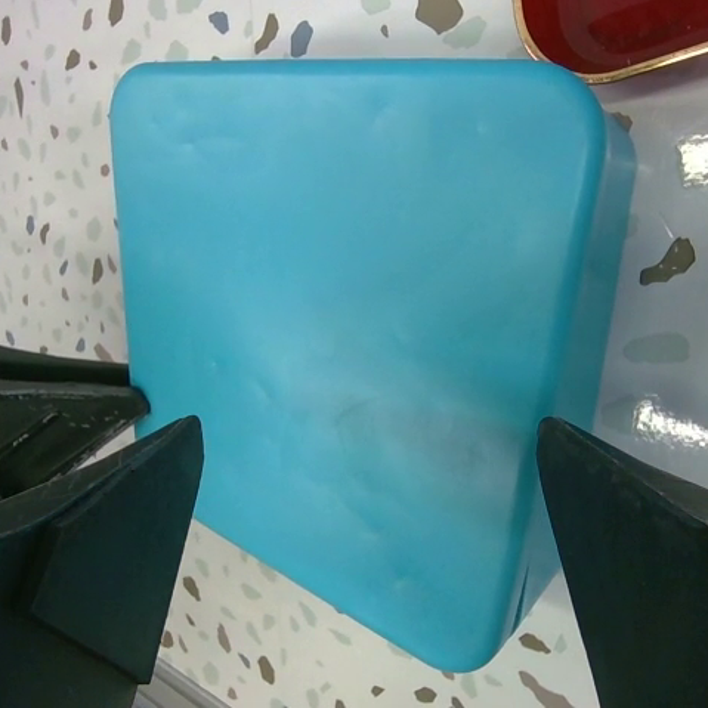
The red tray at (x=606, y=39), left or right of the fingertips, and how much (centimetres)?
With respect to the gripper tips, the lateral displacement of the red tray is 7.6 centimetres to the right.
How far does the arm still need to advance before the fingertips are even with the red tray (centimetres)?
To be level with the red tray, the gripper must still advance 11.7 centimetres.
